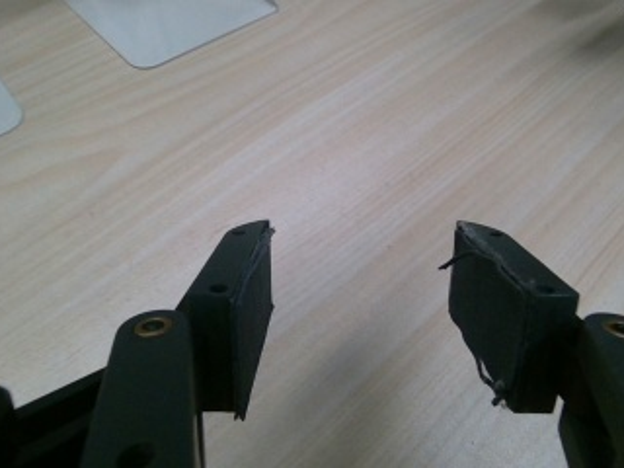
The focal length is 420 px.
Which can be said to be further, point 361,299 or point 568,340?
point 361,299

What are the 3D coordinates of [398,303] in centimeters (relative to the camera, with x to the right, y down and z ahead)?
(2.9, 2.3, 14.1)

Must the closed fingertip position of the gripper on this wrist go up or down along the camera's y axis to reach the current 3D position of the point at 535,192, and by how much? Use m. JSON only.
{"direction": "up", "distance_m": 0.024}

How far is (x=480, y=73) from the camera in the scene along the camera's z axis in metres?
0.208

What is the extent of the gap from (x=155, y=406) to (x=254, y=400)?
76 mm

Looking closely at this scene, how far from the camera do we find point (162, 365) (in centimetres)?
6.1

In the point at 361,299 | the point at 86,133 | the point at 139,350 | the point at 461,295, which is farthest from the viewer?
the point at 86,133

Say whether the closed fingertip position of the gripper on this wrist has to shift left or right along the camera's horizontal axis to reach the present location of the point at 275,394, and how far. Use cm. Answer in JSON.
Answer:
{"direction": "left", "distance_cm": 2.4}

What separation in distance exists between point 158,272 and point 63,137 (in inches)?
3.21

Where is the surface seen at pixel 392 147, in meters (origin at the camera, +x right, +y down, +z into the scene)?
(0.035, -0.037, 0.179)

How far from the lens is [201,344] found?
0.244 feet

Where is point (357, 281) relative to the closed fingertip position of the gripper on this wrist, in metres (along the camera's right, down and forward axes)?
(0.002, 0.009, 0.033)

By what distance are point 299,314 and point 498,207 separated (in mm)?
89

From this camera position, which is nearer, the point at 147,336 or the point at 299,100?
the point at 147,336

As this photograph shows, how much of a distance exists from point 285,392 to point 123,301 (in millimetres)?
62

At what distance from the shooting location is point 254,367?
85 millimetres

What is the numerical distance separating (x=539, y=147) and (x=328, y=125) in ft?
0.304

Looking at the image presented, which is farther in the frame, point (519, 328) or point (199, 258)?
point (199, 258)

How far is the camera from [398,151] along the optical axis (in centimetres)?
17.9

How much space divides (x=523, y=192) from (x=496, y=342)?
0.107 metres

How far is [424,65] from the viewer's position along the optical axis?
21.0cm

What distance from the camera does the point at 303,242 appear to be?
154 mm

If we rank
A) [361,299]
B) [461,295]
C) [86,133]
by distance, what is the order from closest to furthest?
[461,295] < [361,299] < [86,133]

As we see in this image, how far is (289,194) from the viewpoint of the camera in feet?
0.544

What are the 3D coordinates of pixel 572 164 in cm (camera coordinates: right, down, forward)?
(11.1, -3.0, 17.5)

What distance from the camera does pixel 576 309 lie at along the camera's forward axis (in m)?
0.069

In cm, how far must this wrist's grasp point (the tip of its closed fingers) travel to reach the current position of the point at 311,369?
4.0
